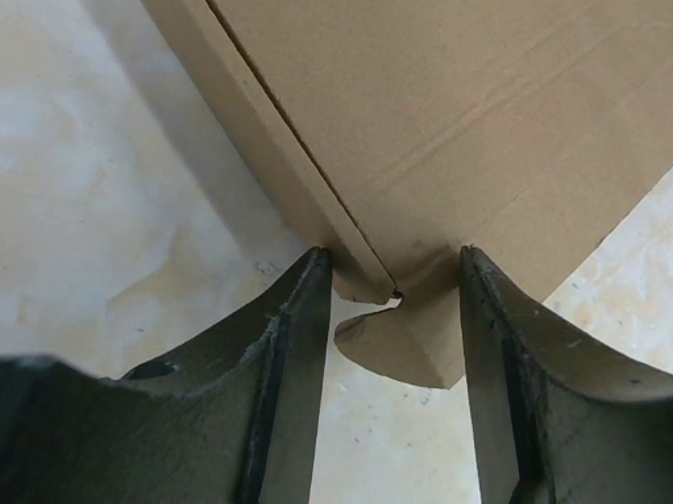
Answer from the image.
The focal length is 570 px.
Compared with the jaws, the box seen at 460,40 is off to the right.
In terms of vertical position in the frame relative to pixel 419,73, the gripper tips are further down.
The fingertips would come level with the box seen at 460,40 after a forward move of 5.5 cm.
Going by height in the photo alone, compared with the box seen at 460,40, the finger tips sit lower.
